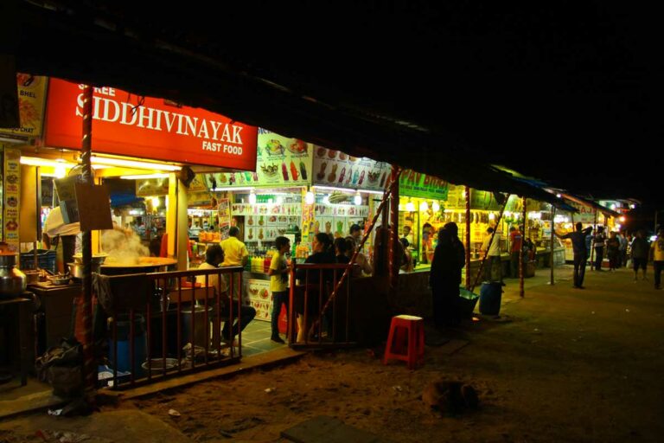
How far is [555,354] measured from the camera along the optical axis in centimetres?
809

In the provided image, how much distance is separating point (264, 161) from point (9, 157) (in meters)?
5.69

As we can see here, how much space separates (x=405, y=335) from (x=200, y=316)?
3448 mm

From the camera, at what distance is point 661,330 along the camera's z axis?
10.0 meters

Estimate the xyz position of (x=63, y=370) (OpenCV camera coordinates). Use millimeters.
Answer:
(-2928, 1626, 4867)

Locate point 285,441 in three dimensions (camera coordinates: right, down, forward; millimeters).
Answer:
(-474, 2253, 4570)

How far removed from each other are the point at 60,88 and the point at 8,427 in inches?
166

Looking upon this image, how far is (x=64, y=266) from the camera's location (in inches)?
318

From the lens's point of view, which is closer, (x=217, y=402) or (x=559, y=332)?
(x=217, y=402)

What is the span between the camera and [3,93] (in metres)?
3.27

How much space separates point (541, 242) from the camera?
24.5 meters

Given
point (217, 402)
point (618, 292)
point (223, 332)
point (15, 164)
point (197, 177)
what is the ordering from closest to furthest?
point (217, 402), point (15, 164), point (223, 332), point (197, 177), point (618, 292)

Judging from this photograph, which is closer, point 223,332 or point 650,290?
point 223,332

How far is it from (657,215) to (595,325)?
2932cm

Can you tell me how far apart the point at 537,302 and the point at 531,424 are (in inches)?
350

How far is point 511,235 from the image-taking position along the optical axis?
18.9 m

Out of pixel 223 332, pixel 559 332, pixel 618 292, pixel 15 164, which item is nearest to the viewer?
pixel 15 164

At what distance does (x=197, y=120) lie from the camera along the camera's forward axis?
7938 mm

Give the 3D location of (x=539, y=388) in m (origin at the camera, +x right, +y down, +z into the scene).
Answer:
(2.95, 2.39, 6.36)

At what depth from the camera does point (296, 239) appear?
11.7 meters

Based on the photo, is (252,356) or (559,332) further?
(559,332)

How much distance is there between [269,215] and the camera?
12.8 meters

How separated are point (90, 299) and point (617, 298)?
15160 millimetres
